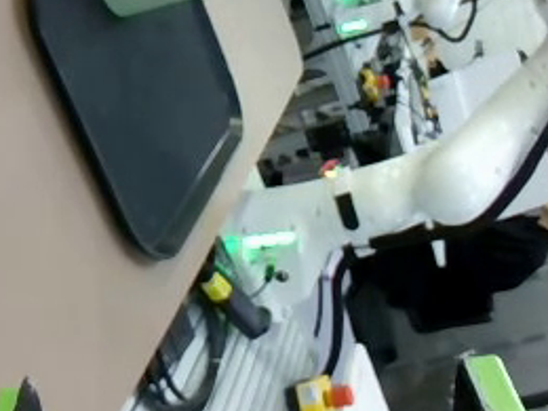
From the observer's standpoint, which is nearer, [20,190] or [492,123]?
[20,190]

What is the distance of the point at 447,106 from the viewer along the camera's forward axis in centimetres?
272.1

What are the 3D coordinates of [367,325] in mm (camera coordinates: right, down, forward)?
(341, 437, 2754)

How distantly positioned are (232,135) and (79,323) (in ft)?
1.23

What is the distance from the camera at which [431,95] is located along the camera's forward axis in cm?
278.7

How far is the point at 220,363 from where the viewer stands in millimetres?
1029

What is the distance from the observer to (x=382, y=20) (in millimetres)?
2569

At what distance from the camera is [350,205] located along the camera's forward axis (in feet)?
3.72

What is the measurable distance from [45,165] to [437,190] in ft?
2.20

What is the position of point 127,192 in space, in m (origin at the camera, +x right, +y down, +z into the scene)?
(-0.115, -0.009, 0.598)

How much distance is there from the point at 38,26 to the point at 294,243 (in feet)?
2.27

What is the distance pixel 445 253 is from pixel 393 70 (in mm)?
724

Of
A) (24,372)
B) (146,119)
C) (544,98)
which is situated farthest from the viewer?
(544,98)

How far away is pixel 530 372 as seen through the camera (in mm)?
4019

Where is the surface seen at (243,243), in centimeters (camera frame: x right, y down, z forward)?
(-4.5, 5.7, 115.4)

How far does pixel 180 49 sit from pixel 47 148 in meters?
0.28

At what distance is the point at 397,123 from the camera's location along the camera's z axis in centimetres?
259.1

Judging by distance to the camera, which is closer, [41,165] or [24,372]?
[24,372]

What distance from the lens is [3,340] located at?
1.397 ft

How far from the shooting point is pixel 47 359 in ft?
1.51

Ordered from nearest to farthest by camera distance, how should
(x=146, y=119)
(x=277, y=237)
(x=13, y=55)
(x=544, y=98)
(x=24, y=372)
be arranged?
(x=24, y=372) → (x=13, y=55) → (x=146, y=119) → (x=544, y=98) → (x=277, y=237)

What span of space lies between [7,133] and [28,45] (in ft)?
0.26
